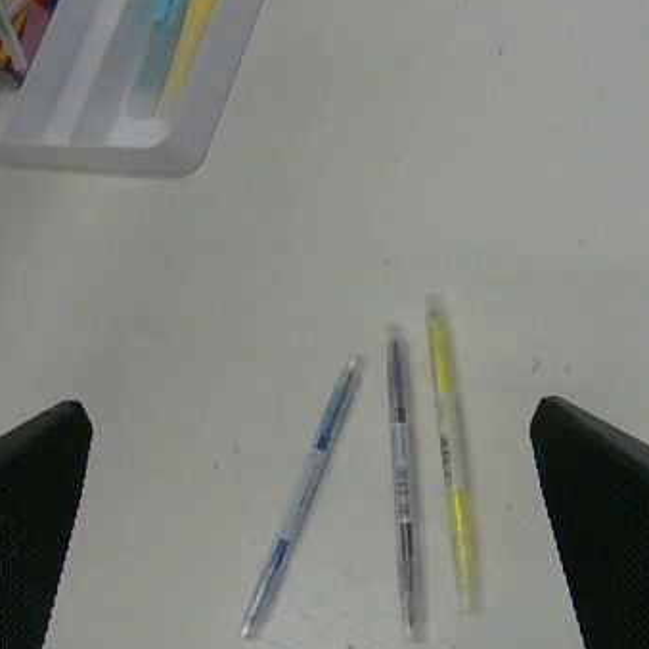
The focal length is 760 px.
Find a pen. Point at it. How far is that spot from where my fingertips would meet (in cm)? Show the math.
Where the fingertips would meet: pixel (310, 403), depth ≈ 14.9 cm
Pen: pixel (343, 395), depth ≈ 39.9 cm
Ahead = object depth - fingertip depth = 39.9 - 14.9 = 25.0 cm
Right of the fingertips ≈ 1.5 cm
Down from the fingertips ≈ 2.6 cm
Straight-line distance = √(ahead² + right² + down²) = √(25.0² + 1.5² + 2.6²) = 25.2 cm
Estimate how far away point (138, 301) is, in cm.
49.5
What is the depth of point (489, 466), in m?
0.352
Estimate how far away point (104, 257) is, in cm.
52.6
